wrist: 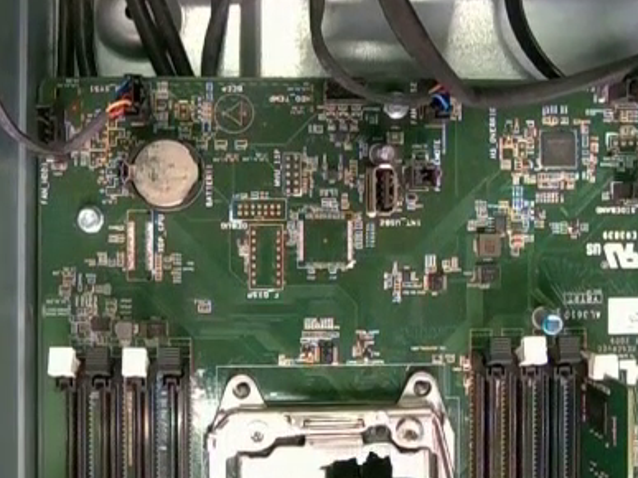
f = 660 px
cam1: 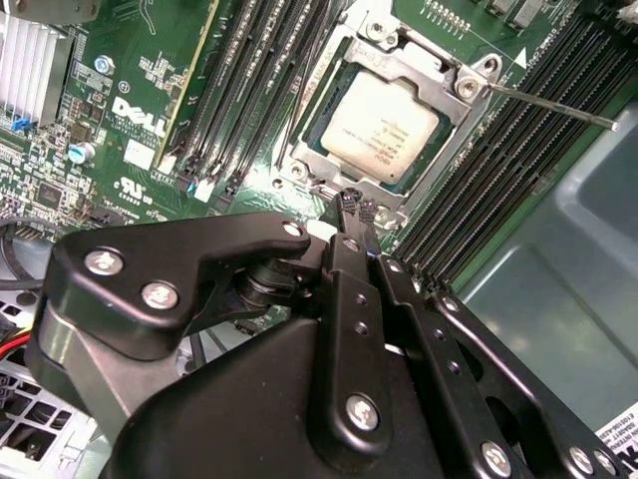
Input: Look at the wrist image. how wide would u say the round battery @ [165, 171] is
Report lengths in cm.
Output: To fit around the round battery @ [165, 171], the fingers should spread 1.9 cm.
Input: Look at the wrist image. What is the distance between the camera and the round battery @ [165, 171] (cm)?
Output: The depth at the round battery @ [165, 171] is 19.6 cm.
